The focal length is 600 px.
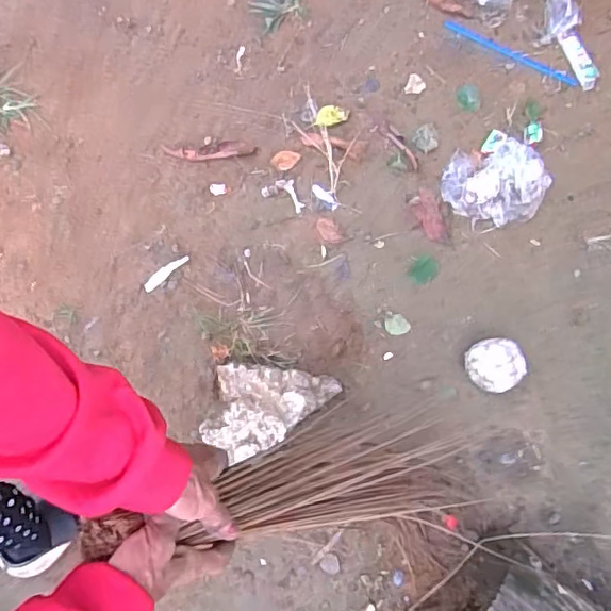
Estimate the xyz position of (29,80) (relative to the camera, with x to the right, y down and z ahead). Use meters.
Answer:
(-0.517, -0.421, 1.131)

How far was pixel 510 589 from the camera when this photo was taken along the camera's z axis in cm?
71.5

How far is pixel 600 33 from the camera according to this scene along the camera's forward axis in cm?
111.0

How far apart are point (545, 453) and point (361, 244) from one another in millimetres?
444

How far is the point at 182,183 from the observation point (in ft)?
3.488

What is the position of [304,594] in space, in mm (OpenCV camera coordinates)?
(-1, 428, 896)

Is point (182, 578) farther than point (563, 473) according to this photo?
No

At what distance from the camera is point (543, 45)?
3.620 ft

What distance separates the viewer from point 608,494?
3.025 feet

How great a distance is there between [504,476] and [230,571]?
0.440 m

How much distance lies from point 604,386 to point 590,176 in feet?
1.197

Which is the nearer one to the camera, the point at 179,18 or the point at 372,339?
the point at 372,339

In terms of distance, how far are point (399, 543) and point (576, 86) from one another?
2.782 ft

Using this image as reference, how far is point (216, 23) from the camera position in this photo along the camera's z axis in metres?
1.144

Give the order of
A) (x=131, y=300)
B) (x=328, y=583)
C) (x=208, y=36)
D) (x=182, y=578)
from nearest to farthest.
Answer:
1. (x=182, y=578)
2. (x=328, y=583)
3. (x=131, y=300)
4. (x=208, y=36)

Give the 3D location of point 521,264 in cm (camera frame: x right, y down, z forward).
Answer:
(36.1, -6.9, 101.2)

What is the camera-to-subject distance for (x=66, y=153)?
107.9 cm

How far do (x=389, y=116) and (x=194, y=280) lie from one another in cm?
45.5

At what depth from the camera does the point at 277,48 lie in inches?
44.49

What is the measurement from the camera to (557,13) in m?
1.097

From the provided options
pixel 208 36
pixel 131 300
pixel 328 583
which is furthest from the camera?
pixel 208 36

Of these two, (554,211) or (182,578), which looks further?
(554,211)

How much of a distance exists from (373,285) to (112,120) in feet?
1.866
